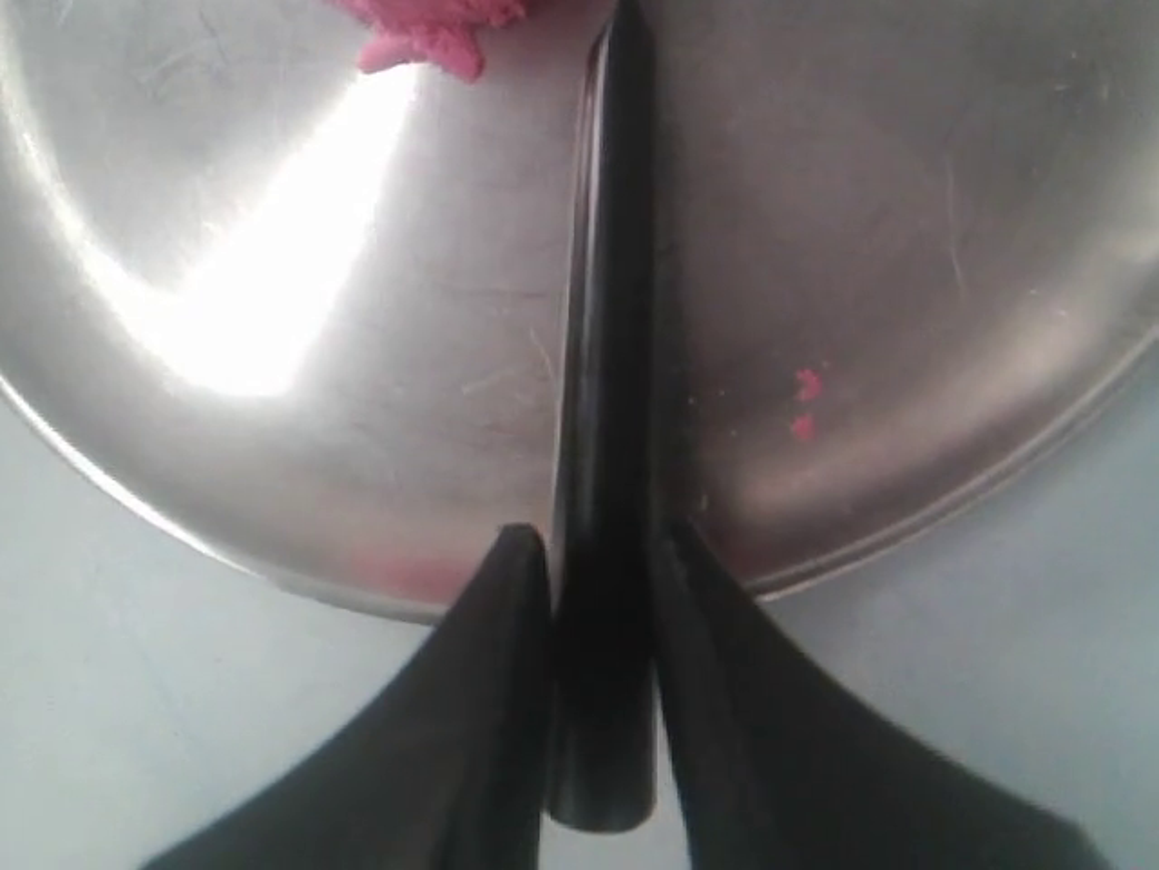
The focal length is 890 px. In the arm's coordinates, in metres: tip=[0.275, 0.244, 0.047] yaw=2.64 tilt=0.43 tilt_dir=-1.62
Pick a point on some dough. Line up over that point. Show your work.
Dough: at (426, 28)
Where the gripper would land: (573, 635)
Gap right in the image ~ -0.031 m
Gap up in the image ~ 0.094 m
Image right, in the arm's axes = (cos(yaw), sin(yaw)) = (cos(2.64), sin(2.64)) = (-0.877, 0.481)
Image up, in the arm's axes = (-sin(yaw), cos(yaw)) = (-0.481, -0.877)
Move = gap right * image right + gap up * image up = -0.031 * (-0.877, 0.481) + 0.094 * (-0.481, -0.877) = (-0.018, -0.097) m
New position = tip + move = (0.275, 0.244) + (-0.018, -0.097) = (0.257, 0.147) m
Length of the move = sqrt((-0.018)**2 + (-0.097)**2) = 0.099 m
Lined up to begin with (within 0.02 m)? 0.099 >= 0.02, so no
